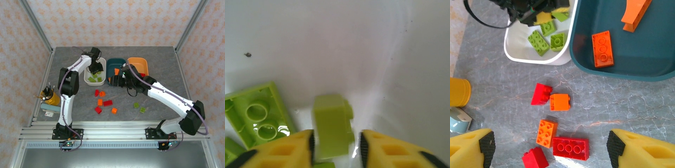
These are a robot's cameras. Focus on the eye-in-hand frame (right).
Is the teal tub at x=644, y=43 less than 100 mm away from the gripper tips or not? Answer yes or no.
No
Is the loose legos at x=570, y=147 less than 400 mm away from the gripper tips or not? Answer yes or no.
Yes
